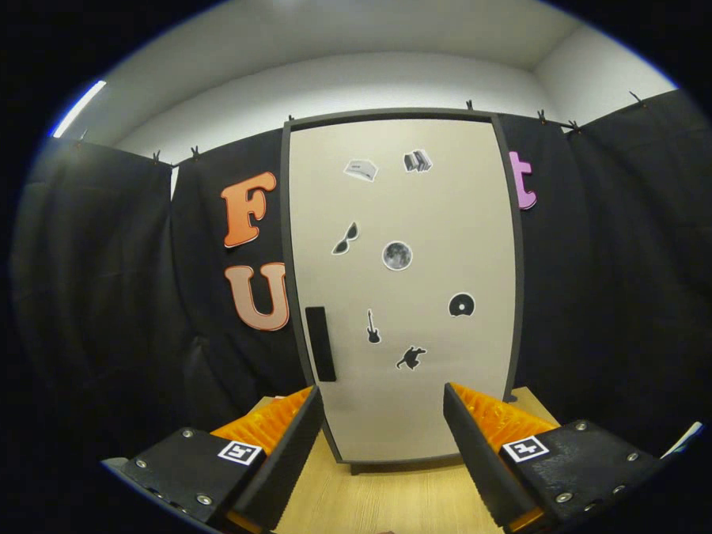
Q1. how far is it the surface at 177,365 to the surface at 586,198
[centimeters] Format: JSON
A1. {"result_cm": 200}

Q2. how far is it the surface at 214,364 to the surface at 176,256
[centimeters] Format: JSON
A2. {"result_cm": 59}

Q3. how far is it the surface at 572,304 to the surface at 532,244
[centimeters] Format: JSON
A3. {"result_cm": 40}

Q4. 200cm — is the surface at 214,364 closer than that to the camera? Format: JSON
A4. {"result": true}

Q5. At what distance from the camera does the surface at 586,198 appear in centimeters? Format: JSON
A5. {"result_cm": 78}

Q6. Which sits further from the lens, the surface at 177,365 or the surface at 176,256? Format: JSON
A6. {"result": "surface at 176,256"}

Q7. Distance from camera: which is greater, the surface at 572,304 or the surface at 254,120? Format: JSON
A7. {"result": "surface at 254,120"}

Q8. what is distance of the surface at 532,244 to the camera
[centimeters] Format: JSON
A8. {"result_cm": 92}

